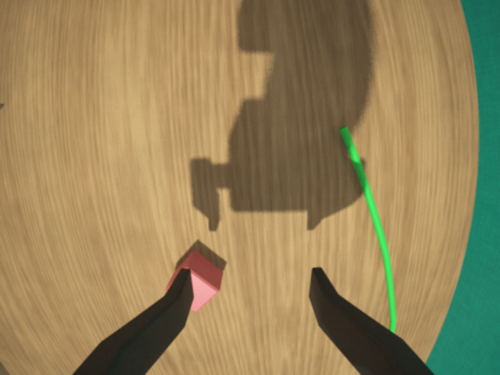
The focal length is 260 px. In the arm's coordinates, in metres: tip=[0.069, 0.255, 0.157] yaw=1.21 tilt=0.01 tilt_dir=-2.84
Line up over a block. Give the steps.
Block: at (201, 278)
Going straight down, the gripper lands at: (251, 241)
Gap right in the image ≈ -0.034 m
Gap up in the image ≈ -0.016 m
Image right, in the arm's axes = (cos(yaw), sin(yaw)) = (cos(1.21), sin(1.21)) = (0.353, 0.936)
Image up, in the arm's axes = (-sin(yaw), cos(yaw)) = (-0.936, 0.353)
Move = gap right * image right + gap up * image up = -0.034 * (0.353, 0.936) + (-0.016) * (-0.936, 0.353) = (0.003, -0.037) m
New position = tip + move = (0.069, 0.255) + (0.003, -0.037) = (0.072, 0.218) m
Length of the move = sqrt(0.003^2 + (-0.037)^2) = 0.037 m
Lined up already (within 0.02 m)? 0.037 >= 0.02, so no
